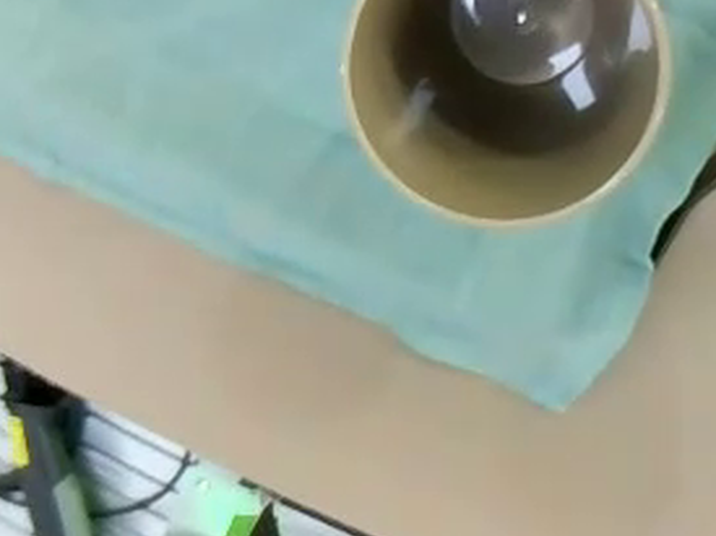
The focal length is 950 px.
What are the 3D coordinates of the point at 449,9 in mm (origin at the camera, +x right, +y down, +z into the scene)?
(34, -103, 364)

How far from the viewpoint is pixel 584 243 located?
0.404 m

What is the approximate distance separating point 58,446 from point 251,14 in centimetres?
39.7

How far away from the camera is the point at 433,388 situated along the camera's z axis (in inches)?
18.38

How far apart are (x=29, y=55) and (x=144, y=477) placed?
0.380 metres

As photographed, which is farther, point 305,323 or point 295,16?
point 305,323

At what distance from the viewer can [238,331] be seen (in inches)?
18.81

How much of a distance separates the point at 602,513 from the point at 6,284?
1.129 ft

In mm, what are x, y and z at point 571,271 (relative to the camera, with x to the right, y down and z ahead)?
(94, 2, 409)

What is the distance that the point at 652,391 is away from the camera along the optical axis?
0.443m

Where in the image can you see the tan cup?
[503, 63]

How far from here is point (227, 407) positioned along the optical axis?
1.628 feet

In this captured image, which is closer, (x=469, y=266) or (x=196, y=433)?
(x=469, y=266)

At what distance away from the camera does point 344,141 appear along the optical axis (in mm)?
417

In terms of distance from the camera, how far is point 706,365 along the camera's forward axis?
43.2cm

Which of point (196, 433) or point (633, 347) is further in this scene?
point (196, 433)

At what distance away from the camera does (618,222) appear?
397 millimetres

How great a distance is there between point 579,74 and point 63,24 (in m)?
0.239
